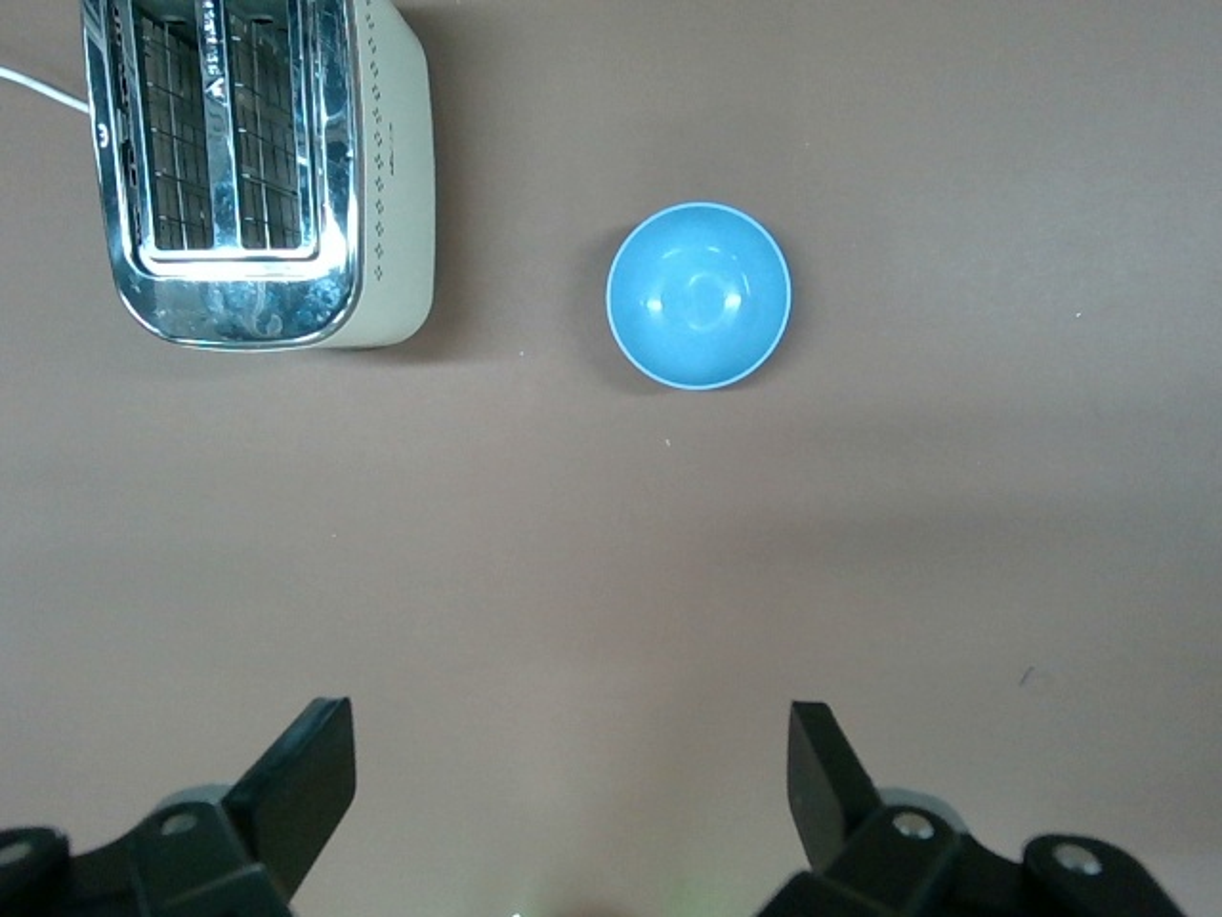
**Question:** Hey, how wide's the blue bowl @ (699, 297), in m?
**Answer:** About 0.138 m.

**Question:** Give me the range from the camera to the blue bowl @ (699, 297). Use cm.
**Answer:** Maybe 57.1 cm.

